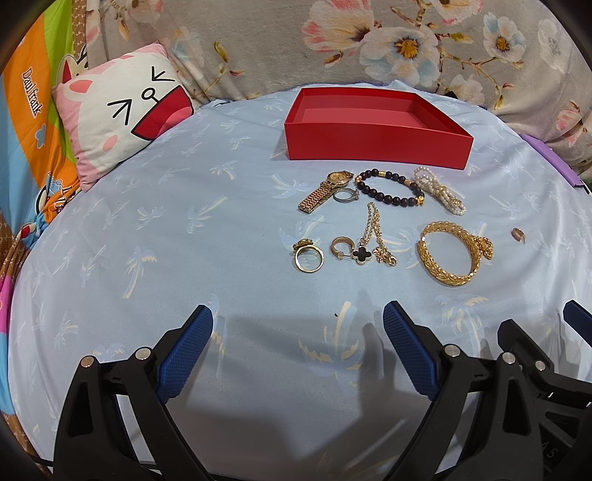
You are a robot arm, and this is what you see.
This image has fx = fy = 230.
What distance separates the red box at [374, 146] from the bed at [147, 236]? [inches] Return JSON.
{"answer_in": 10.6}
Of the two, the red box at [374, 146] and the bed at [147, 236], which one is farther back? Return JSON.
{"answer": "red box"}
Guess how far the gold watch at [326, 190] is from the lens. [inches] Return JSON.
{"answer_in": 8.4}
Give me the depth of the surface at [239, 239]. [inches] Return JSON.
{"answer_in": 7.2}
